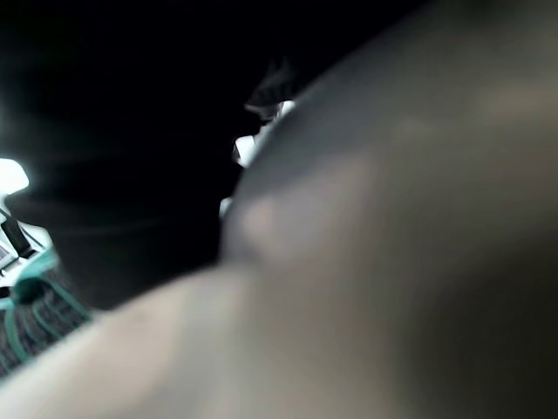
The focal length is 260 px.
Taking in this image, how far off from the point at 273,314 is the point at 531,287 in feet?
0.224

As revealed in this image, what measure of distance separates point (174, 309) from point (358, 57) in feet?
0.425

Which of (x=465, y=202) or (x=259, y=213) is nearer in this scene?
(x=465, y=202)

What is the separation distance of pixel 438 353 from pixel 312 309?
1.35 inches

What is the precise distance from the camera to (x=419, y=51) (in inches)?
4.04

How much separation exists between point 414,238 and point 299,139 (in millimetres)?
61

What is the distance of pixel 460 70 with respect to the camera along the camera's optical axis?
9.3 centimetres

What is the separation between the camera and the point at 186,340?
90mm

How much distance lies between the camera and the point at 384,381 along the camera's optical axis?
0.225ft

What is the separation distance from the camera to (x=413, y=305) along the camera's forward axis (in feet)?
0.238

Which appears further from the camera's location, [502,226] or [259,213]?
[259,213]

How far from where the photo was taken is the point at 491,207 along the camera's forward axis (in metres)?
0.072

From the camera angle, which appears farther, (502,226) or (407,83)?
(407,83)

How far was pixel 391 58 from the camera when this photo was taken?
10.7cm

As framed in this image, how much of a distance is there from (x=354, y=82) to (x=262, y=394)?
120 millimetres

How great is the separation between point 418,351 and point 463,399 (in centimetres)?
1.4

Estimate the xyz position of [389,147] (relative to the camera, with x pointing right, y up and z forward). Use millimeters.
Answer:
(41, 25, 92)

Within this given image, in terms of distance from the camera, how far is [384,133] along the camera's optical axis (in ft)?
0.310

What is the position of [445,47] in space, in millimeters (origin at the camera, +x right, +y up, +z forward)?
(65, 65, 99)

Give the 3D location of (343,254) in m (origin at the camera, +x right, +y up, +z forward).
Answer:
(0.023, -0.011, 0.085)

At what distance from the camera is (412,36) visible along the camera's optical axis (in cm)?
10.7
